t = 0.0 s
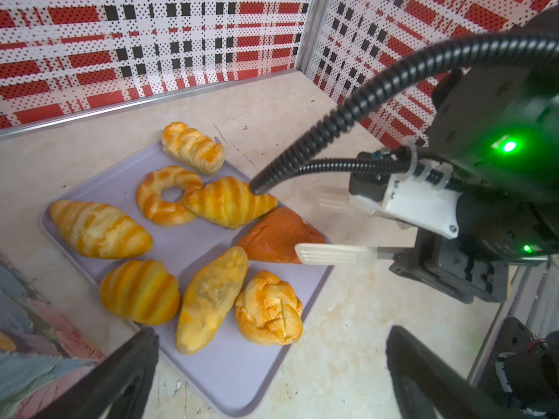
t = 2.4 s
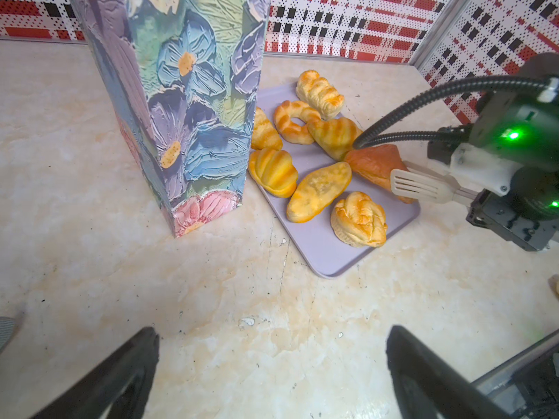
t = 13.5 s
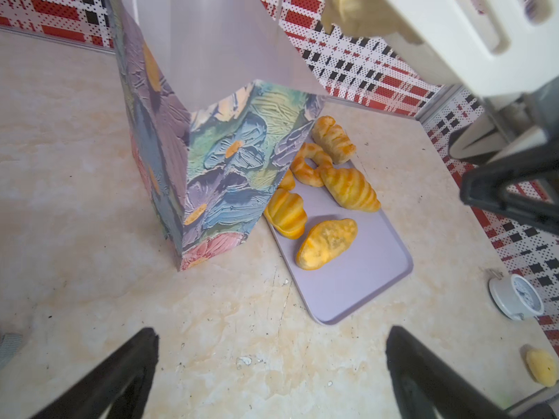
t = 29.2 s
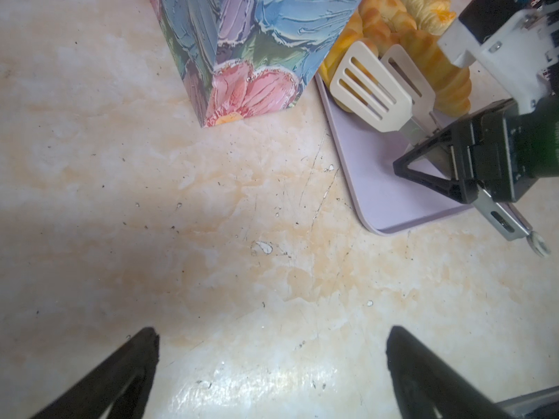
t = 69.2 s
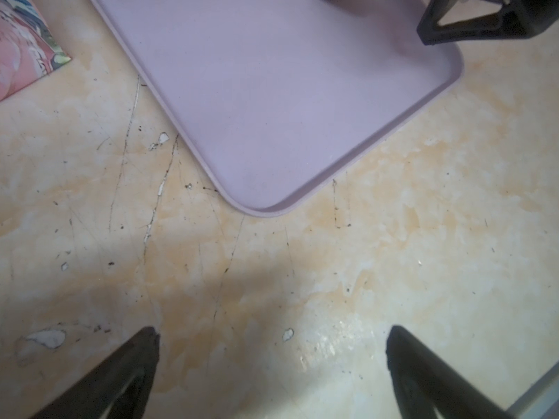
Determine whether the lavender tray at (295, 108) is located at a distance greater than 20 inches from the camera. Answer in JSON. {"result": false}
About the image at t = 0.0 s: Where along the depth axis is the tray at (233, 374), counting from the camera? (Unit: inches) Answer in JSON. {"result_in": 11.2}
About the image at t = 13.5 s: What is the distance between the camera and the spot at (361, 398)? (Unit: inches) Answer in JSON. {"result_in": 13.5}
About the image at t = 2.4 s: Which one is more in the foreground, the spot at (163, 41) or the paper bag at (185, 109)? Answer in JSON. {"result": "spot at (163, 41)"}
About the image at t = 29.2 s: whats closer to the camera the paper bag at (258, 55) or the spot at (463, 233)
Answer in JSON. {"result": "paper bag at (258, 55)"}
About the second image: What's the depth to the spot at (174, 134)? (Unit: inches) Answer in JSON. {"result_in": 7.6}
